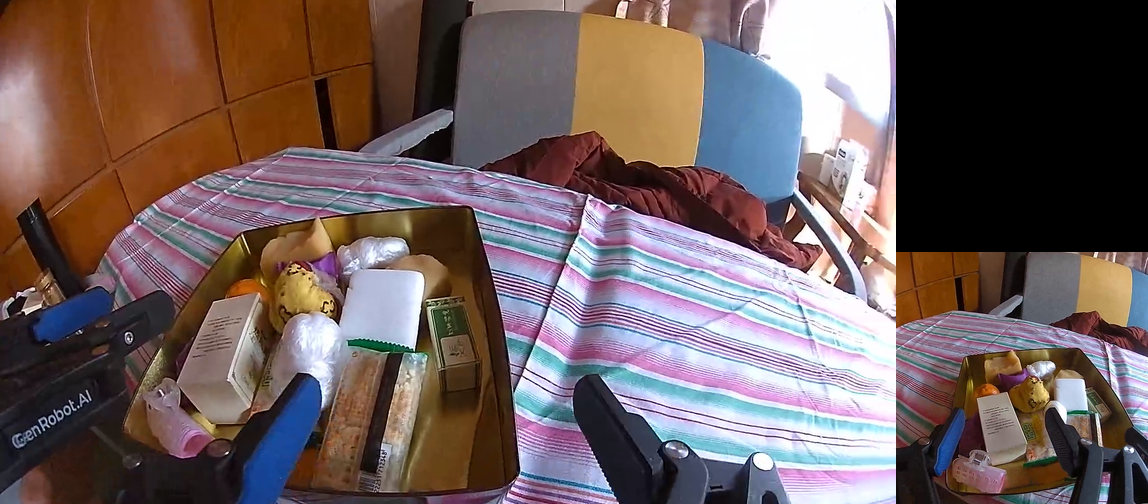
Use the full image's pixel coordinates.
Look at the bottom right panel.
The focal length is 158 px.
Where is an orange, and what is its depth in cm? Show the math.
Pixel: (986, 390)
Opposite edges: (974, 392), (996, 387)
Size in pixels = sqrt((996 - 974)**2 + (392 - 387)**2) = 23 px
Real size ~ 4.0 cm
Depth = focal length * real size / size in pixels = 158 * 4.0 / 23 = 27.5 cm
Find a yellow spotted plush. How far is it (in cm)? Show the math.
Pixel: (1028, 395)
Opposite edges: (1022, 382), (1036, 411)
Size in pixels = sqrt((1036 - 1022)**2 + (411 - 382)**2) = 32 px
Real size ~ 5.1 cm
Depth = focal length * real size / size in pixels = 158 * 5.1 / 32 = 25.2 cm
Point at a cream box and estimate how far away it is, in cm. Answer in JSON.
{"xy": [1001, 423], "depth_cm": 20.3}
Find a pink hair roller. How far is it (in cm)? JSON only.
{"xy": [980, 472], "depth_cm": 15.4}
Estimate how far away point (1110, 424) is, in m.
0.234
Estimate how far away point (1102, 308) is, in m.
0.836
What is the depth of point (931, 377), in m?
0.370
